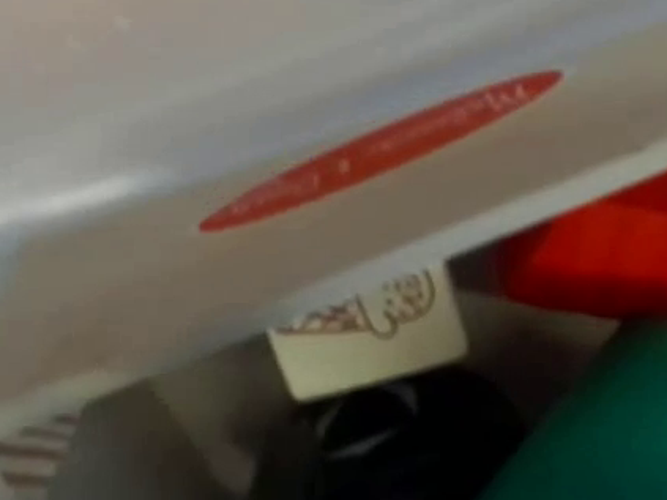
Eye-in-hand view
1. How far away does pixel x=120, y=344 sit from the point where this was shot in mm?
143 millimeters
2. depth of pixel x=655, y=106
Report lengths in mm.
138 millimeters
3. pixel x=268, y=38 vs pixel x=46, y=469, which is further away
pixel x=268, y=38
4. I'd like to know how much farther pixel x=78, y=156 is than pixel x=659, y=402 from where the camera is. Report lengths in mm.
27 millimeters
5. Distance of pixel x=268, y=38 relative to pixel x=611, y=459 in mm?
83 millimeters
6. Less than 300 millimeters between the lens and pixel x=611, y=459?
yes
